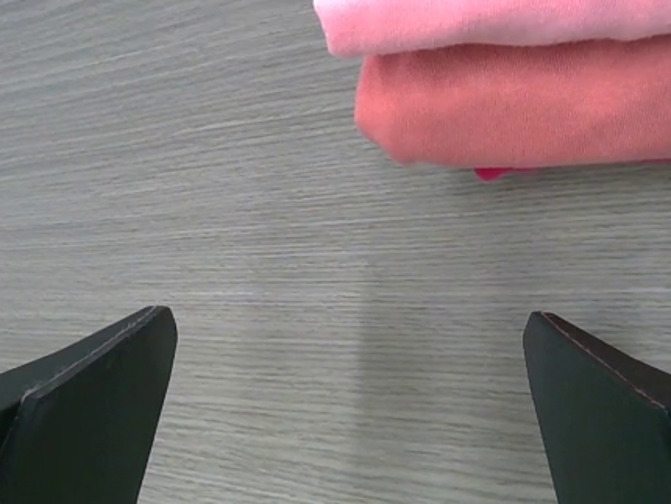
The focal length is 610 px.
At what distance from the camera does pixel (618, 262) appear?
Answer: ~20.7cm
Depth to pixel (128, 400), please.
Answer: ~12.3cm
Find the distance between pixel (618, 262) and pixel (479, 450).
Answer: ~8.2cm
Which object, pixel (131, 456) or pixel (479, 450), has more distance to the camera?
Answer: Pixel (479, 450)
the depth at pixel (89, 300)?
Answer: ~31.4cm
